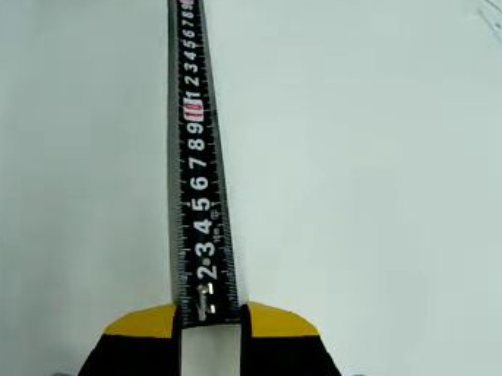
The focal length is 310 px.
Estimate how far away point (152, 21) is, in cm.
19.7
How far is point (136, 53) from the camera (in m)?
0.185
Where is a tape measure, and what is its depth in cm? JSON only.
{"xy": [202, 250], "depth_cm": 12.7}
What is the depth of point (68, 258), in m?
0.133
